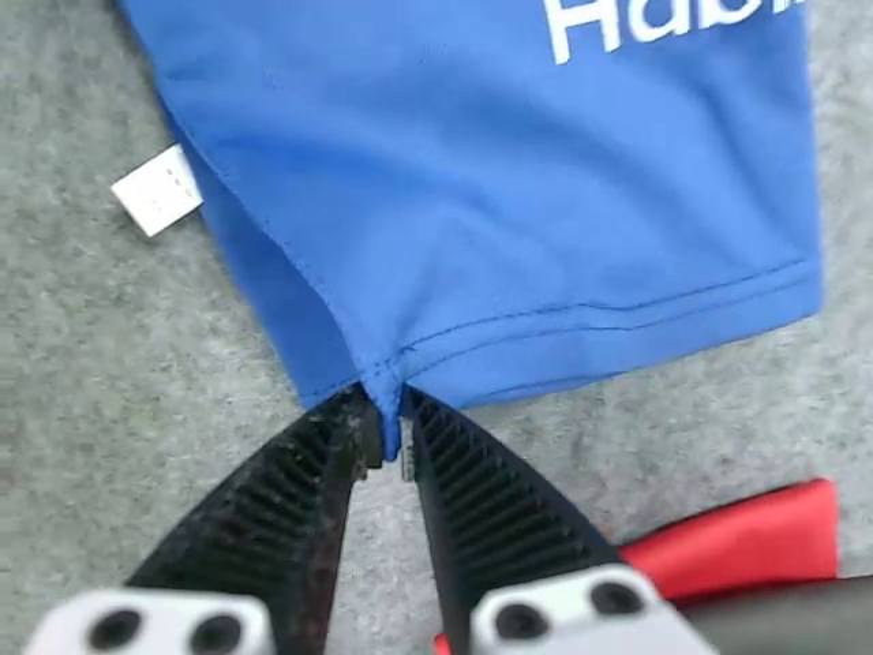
Let's figure out how wide the white tag seen at <156, 188> is. A rough figure will do. Answer: Somewhere near 17 mm.
